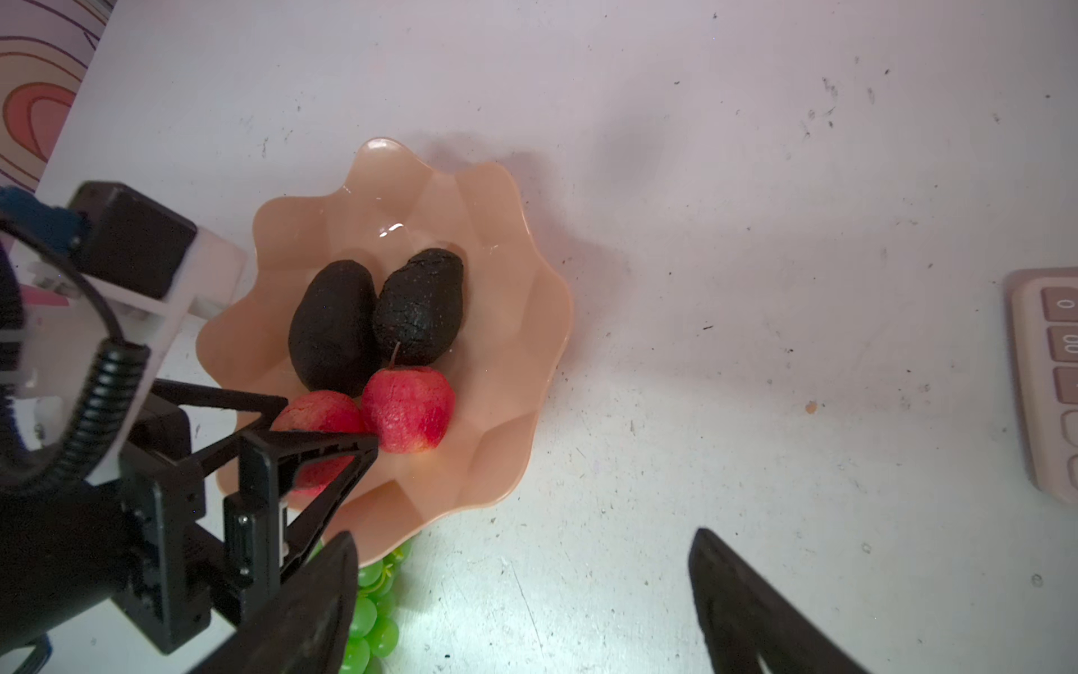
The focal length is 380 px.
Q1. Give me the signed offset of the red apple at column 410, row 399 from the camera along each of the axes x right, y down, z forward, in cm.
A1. -7.1, 3.9, 24.2

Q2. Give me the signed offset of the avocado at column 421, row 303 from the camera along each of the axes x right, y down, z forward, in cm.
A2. -6.8, -2.0, 25.8

